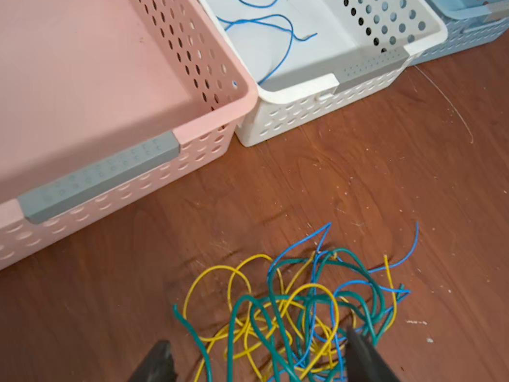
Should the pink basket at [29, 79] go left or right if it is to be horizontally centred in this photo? right
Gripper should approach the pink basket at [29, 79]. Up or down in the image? up
